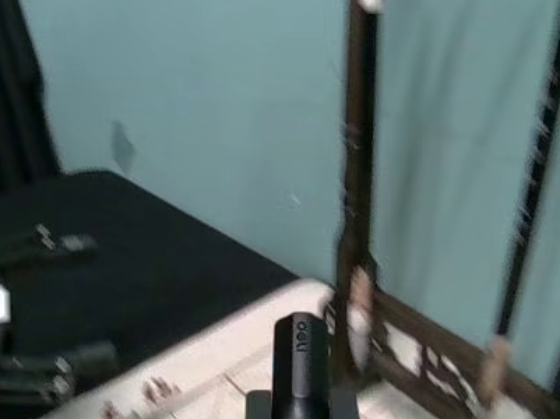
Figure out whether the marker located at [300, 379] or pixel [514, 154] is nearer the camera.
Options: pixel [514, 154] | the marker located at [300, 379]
the marker located at [300, 379]
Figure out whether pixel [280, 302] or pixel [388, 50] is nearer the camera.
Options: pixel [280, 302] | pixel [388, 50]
pixel [388, 50]
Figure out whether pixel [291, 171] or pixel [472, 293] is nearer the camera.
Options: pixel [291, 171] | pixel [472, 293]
pixel [472, 293]
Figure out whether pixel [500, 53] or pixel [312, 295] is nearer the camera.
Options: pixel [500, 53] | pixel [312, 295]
pixel [500, 53]
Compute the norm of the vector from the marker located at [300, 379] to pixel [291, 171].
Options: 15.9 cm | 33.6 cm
33.6 cm
